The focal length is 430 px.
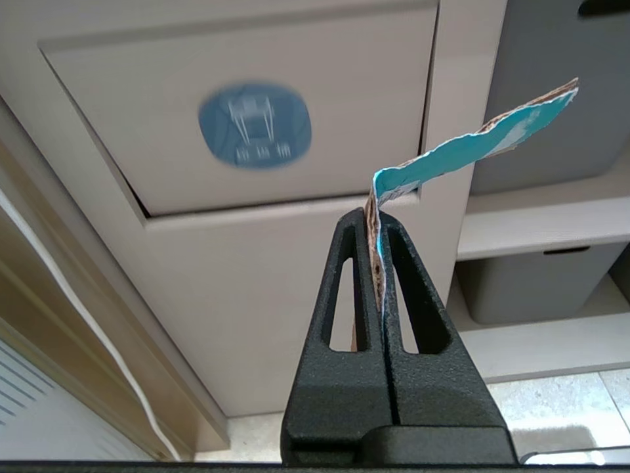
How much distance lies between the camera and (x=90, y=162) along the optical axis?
0.40m

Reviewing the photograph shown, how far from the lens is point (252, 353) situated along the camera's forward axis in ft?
2.21

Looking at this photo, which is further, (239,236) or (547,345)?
(547,345)

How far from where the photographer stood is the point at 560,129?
53.4 cm

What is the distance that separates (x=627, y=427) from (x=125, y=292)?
908 millimetres

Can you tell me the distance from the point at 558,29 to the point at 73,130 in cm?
47.5

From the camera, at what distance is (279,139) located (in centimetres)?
40.5

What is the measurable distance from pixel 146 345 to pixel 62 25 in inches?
15.61

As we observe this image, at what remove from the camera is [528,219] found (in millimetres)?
583

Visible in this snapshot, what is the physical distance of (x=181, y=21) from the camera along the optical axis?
1.028 feet

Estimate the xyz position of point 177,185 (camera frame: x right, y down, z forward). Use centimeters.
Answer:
(-13.9, -5.2, 44.1)

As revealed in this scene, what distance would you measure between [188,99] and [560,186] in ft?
1.75

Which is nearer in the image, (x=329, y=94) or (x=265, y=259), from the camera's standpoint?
(x=329, y=94)

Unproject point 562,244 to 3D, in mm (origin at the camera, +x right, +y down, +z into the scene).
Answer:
(330, 10, 557)

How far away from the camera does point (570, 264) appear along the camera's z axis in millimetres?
744

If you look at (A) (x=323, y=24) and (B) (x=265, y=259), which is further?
(B) (x=265, y=259)

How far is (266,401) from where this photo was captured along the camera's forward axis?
2.705 ft
